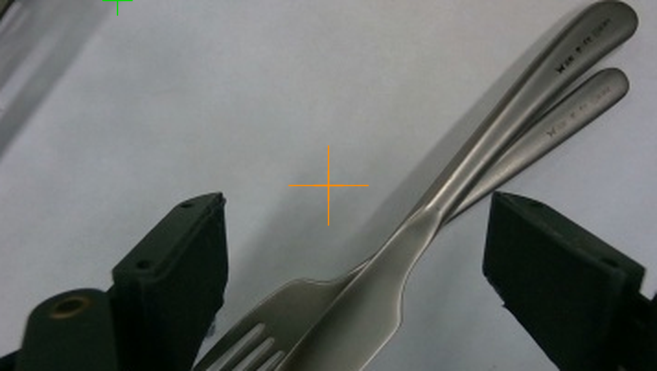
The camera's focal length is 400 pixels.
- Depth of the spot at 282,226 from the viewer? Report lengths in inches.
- It's about 5.5 in away.
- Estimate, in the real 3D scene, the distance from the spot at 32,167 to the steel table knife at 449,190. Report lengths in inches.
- Roughly 5.6 in in a straight line.
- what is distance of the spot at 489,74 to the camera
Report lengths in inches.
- The depth is 5.7 in.
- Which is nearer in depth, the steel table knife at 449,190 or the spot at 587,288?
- The spot at 587,288 is the nearer one.
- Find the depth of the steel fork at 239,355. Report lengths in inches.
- It's 5.3 in away.
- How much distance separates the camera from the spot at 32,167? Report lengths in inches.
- Somewhere near 5.2 in.
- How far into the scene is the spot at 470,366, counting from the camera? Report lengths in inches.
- That's 5.6 in.
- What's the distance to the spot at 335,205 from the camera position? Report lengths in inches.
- 5.5 in or so.
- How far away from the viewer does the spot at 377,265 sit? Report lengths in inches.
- The spot at 377,265 sits about 5.4 in away.
